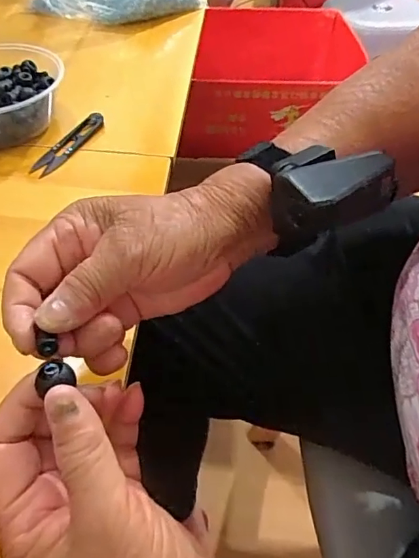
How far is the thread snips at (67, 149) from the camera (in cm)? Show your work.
Opposite edges: (32, 173), (101, 114)
True size ≈ 9.0 cm
Size in the image = √((101 − 32)² + (173 − 114)²) = 91 px
Focal length ≈ 480 px
Depth = focal length × true size / size in the image = 480 × 9.0 / 91 = 47.5 cm
